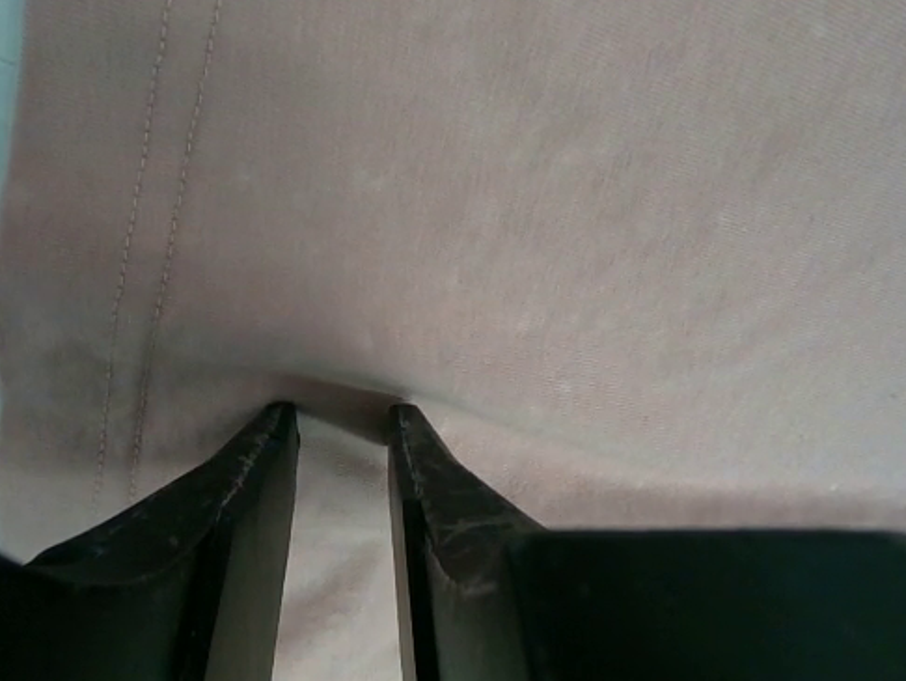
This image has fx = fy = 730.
> Tell me the distance from the viewpoint to the cloth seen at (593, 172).
124 millimetres.
> lateral delta fingertips to the cloth
Right by 44 millimetres.
